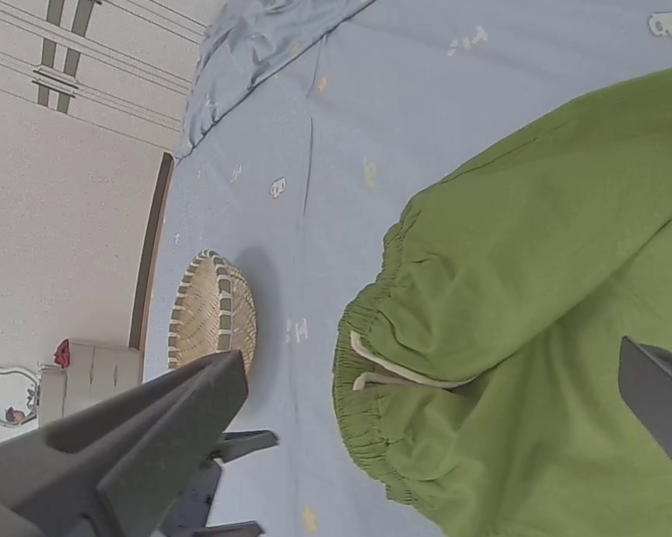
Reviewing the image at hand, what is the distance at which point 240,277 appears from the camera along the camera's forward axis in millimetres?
654

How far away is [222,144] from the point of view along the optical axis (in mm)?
990

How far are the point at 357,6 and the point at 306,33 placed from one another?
0.491 feet

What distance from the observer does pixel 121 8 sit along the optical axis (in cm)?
125.3

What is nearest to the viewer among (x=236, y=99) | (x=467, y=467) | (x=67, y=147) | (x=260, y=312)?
(x=467, y=467)

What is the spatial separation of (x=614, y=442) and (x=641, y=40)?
30.1cm

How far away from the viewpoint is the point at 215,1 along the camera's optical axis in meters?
1.226

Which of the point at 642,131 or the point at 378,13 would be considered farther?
the point at 378,13

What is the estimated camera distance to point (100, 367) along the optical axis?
291.9 cm

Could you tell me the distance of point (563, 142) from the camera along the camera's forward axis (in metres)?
0.266

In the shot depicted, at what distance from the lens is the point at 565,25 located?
27.8 centimetres

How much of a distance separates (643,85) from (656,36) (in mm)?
57

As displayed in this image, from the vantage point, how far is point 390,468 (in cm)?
29.5

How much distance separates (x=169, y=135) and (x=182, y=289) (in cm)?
176.3

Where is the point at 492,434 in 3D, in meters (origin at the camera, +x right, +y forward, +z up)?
(0.098, 0.256, -0.115)

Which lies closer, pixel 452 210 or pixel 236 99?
pixel 452 210

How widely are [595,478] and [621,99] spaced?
27.1 cm

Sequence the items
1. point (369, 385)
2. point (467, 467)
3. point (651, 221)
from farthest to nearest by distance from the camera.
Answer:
point (369, 385) > point (467, 467) > point (651, 221)

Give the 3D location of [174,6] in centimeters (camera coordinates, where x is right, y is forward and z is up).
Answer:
(-63.7, 124.6, 90.1)

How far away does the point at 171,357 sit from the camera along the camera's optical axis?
765 millimetres

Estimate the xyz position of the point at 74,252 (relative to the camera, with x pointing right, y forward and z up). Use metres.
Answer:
(-1.690, 2.475, 0.025)

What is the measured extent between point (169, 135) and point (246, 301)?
1.963 metres

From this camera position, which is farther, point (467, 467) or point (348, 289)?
point (348, 289)
